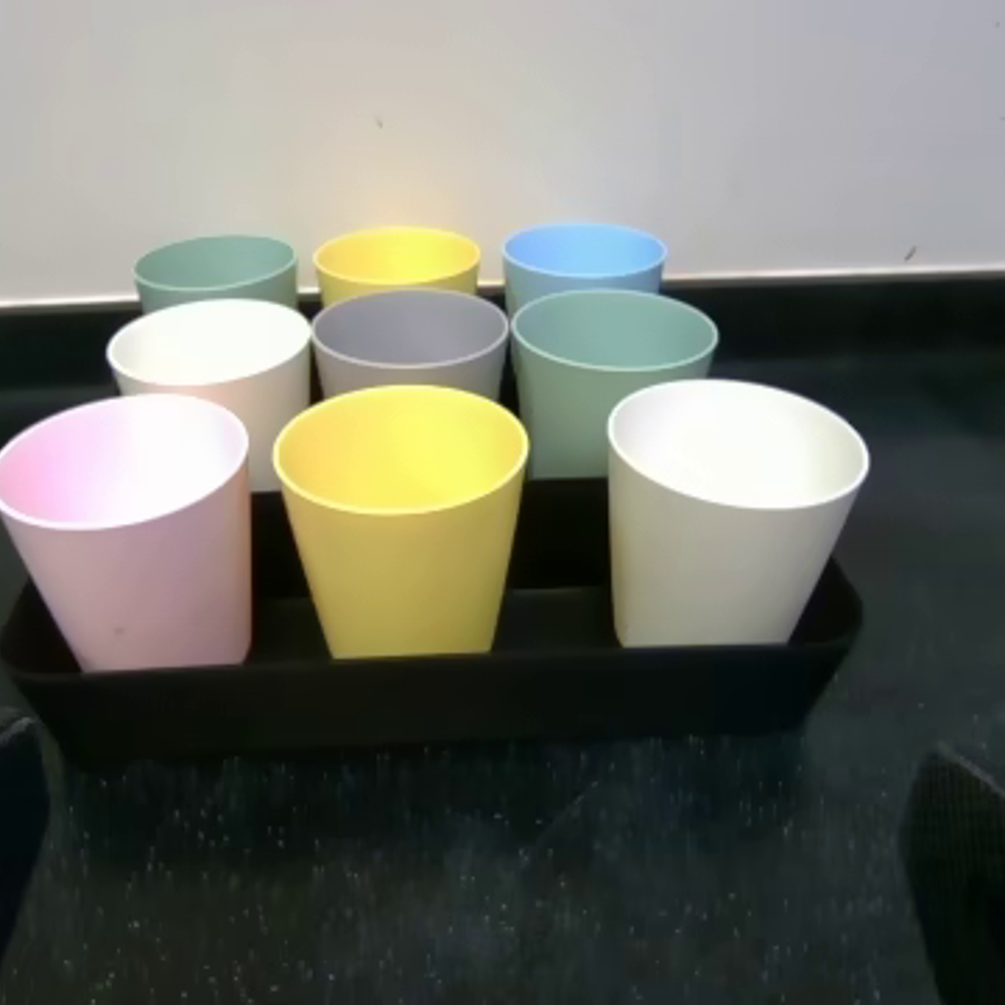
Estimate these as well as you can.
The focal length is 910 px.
Would you mind estimating how wide the cups is? I need it in inches. Return JSON.
Answer: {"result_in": 2.5}
From the camera, how far is the cups? I need it in inches. Return JSON.
Answer: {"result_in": 9.4}
Depth to the tray, please. I need it in inches. Return JSON.
Answer: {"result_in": 10.7}
